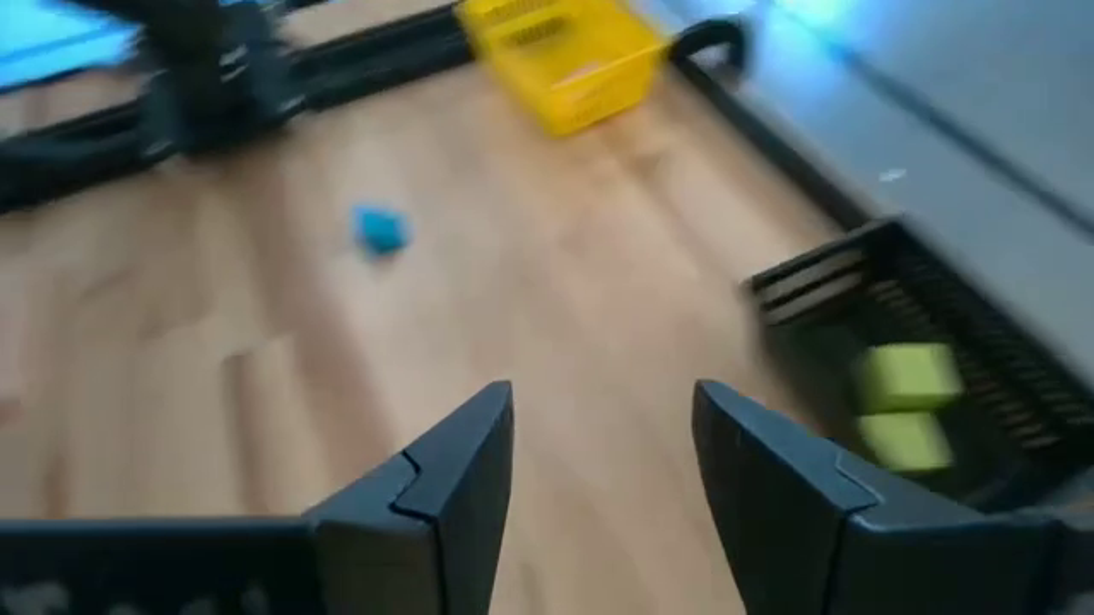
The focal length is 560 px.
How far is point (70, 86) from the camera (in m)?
0.531
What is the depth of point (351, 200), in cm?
42.8
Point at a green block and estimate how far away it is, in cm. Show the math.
Pixel: (910, 381)
Edges: (908, 343), (912, 410)
Span in the image = √((912 − 908)² + (410 − 343)²) = 67 px
Actual span ≈ 3.5 cm
Distance from the camera = focal length × actual span / span in the image = 560 × 3.5 / 67 = 29.3 cm
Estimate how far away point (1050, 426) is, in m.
0.278
